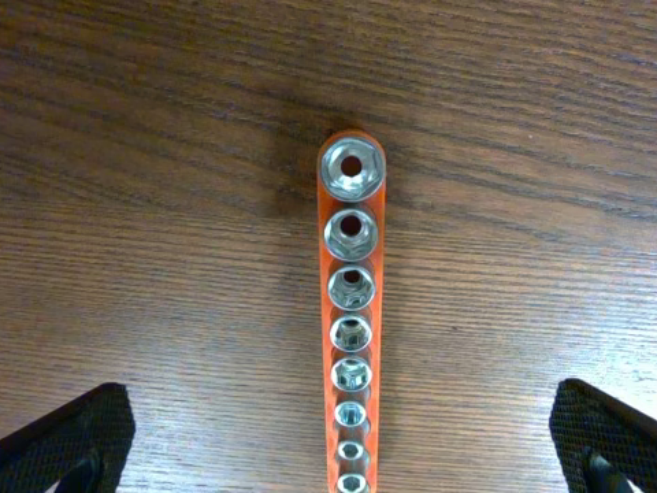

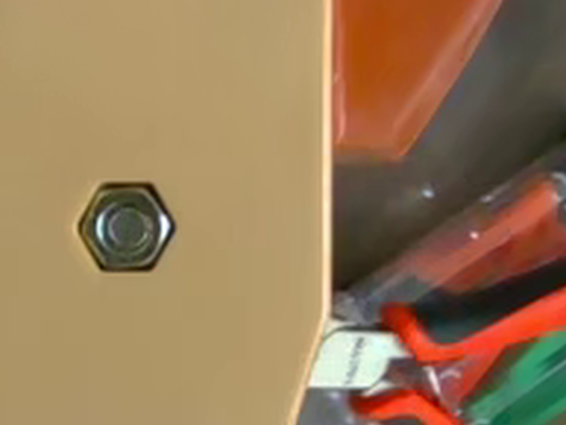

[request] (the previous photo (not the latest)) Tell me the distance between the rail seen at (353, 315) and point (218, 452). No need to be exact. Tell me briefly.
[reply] Somewhere around 82 millimeters.
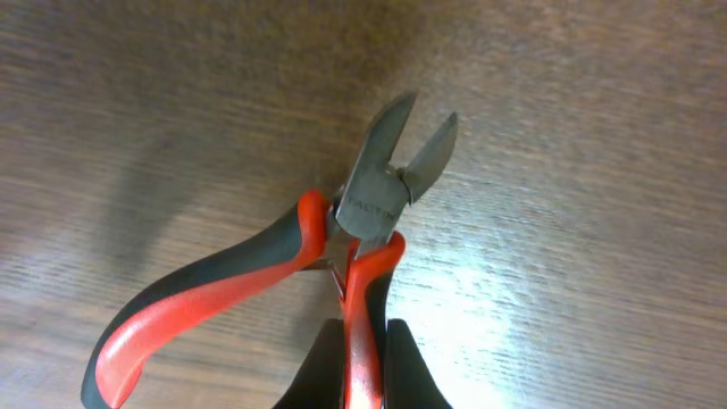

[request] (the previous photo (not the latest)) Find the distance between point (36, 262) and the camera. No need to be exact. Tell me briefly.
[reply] Somewhere near 76 millimeters.
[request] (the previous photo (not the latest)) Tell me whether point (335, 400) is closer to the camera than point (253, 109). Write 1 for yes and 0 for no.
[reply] 0
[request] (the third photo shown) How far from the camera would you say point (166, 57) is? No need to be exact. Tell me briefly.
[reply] Estimated at 91 millimeters.
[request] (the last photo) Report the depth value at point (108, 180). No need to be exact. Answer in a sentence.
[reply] The depth is 104 millimeters.
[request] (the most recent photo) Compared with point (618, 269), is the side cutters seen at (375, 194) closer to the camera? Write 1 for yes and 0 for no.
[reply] 1
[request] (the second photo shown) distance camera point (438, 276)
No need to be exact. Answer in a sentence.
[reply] It's about 216 millimeters away.
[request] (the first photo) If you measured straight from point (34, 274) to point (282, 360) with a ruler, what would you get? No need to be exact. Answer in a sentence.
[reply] It's about 83 millimeters.
